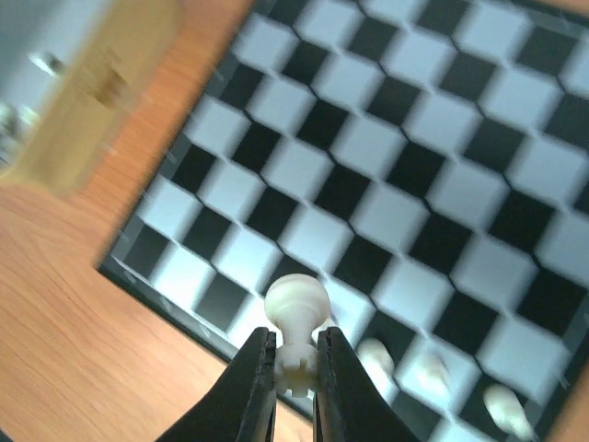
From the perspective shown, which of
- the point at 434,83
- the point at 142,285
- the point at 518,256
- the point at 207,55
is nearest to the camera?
the point at 518,256

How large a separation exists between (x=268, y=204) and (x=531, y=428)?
0.609 ft

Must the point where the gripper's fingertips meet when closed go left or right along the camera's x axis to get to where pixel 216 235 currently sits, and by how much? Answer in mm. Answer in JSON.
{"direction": "left", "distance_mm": 51}

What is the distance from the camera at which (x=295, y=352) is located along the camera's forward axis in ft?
0.253

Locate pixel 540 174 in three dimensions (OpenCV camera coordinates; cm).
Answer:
(13.7, -2.5, 19.8)

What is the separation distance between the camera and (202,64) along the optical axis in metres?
0.269

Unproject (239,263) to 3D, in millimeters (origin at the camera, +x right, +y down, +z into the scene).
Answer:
(-34, 28, 225)

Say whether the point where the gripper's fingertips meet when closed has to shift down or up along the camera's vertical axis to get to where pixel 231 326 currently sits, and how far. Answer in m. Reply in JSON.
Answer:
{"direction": "down", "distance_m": 0.033}

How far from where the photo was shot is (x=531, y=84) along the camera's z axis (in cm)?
20.5

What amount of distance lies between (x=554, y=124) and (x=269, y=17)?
0.190 meters

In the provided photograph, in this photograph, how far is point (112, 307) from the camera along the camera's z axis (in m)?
0.257

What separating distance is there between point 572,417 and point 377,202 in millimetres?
156

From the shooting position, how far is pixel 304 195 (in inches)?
8.77

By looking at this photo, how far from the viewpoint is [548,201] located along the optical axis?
0.195 m

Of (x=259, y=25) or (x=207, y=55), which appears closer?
(x=259, y=25)

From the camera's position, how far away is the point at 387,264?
0.207m

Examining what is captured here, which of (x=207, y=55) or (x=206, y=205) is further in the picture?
(x=207, y=55)

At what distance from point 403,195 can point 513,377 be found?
112 mm

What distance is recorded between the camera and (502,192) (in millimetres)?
200

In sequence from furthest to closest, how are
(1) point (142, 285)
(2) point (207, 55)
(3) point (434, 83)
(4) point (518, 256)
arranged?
1. (2) point (207, 55)
2. (1) point (142, 285)
3. (3) point (434, 83)
4. (4) point (518, 256)

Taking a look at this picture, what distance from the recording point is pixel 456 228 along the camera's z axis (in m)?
0.203

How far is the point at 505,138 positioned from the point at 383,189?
0.074m

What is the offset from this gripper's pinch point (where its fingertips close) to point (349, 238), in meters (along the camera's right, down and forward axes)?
(0.031, -0.022, 0.118)

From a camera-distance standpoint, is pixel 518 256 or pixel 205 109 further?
pixel 205 109

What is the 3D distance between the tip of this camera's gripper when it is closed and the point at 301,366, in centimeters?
2.0

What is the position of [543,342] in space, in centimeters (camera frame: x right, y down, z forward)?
(13.1, 6.4, 18.7)

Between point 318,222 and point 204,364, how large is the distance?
12.1 cm
